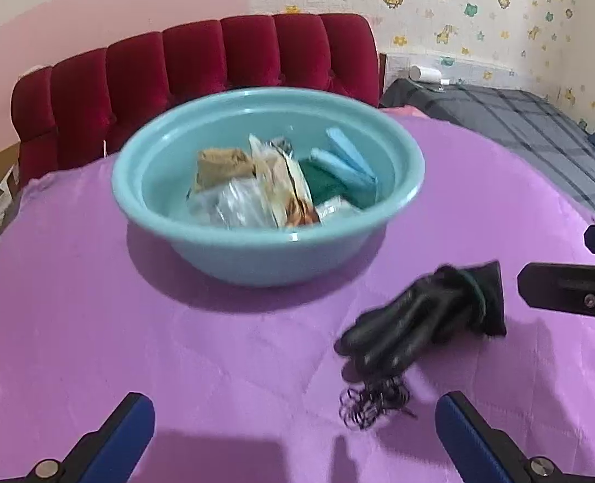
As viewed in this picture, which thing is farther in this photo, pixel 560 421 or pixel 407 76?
pixel 407 76

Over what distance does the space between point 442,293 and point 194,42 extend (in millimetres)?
1023

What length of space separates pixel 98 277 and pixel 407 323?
278mm

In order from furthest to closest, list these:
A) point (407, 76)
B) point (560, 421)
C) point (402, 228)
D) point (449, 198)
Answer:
point (407, 76)
point (449, 198)
point (402, 228)
point (560, 421)

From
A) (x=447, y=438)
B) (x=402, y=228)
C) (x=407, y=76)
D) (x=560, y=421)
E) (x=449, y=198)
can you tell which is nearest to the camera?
(x=447, y=438)

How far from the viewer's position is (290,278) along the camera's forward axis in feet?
0.86

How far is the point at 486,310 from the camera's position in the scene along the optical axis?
0.23 m

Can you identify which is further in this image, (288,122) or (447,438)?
(288,122)

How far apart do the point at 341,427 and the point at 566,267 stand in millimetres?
172

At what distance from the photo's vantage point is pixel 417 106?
1.19 m

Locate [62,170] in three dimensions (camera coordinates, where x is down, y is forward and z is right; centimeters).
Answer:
(-25.5, 85.4, -71.8)

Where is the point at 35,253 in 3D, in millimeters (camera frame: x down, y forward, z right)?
(0, 305, -300)

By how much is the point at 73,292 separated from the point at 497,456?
0.34 metres

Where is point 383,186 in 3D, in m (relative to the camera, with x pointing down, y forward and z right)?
(-0.055, 0.316, 0.081)

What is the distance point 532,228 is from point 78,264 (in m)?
0.52

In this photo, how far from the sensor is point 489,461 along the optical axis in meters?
0.06

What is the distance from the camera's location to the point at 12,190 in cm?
73.5

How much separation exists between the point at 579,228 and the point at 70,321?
2.018 ft

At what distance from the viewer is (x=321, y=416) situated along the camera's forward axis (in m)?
0.21

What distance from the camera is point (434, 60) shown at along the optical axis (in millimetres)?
1284

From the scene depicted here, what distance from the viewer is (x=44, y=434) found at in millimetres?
173

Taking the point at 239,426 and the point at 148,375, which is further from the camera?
the point at 148,375

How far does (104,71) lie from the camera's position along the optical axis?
2.679ft
